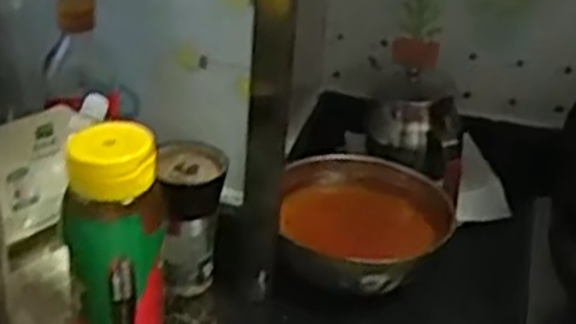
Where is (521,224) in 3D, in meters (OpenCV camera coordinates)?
(0.233, 0.062, 0.933)

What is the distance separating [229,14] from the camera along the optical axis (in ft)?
2.567

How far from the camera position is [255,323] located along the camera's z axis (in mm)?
778

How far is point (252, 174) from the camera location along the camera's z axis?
80.9 centimetres

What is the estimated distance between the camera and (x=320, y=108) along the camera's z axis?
107.6 centimetres

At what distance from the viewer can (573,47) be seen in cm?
96.4

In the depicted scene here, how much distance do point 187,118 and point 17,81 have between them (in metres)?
0.166

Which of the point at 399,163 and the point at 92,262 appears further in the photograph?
the point at 399,163

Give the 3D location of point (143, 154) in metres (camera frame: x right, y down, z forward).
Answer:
(-0.088, -0.004, 0.558)

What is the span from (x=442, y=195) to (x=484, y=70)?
233mm

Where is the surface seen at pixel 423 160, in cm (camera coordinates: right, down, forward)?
(13.3, -0.1, 90.8)

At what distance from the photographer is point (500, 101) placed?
107.0 centimetres

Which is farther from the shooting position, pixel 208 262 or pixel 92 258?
pixel 208 262

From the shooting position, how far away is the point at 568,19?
0.922m

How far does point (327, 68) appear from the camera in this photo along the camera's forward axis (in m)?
1.077

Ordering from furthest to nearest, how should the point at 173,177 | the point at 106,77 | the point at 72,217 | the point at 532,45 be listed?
the point at 532,45 > the point at 106,77 > the point at 173,177 > the point at 72,217

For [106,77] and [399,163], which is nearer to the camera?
[106,77]

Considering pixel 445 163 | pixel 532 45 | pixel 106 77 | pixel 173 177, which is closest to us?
pixel 173 177

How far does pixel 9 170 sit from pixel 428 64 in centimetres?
55.3

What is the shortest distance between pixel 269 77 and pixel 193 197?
0.150 meters

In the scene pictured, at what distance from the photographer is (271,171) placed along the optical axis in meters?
0.806

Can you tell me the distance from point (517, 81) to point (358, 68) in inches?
6.94

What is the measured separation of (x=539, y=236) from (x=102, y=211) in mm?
500
